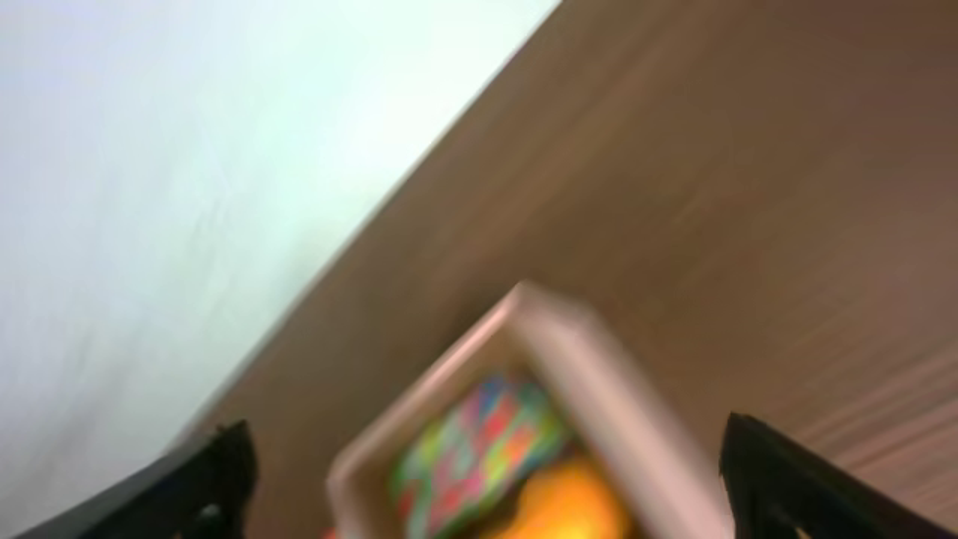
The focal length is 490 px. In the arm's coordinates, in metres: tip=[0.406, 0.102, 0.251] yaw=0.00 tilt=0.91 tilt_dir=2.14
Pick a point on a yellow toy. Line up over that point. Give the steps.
Yellow toy: pixel (571, 508)
Where the gripper would land: (719, 427)
Offset right in the picture ≈ -0.076 m
Offset up in the picture ≈ -0.045 m
Picture right, in the arm's axes = (cos(yaw), sin(yaw)) = (cos(0.00), sin(0.00)) = (1.000, 0.000)
Picture up, in the arm's axes = (-sin(yaw), cos(yaw)) = (0.000, 1.000)
Move = offset right · picture right + offset up · picture up = -0.076 · (1.000, 0.000) + (-0.045) · (0.000, 1.000) = (-0.076, -0.045) m
Target = tip + move = (0.406, 0.102) + (-0.076, -0.045) = (0.330, 0.057) m
Length of the move = √((-0.076)² + (-0.045)²) = 0.088 m
Lined up to begin with (within 0.02 m)? 0.088 ≥ 0.02, so no
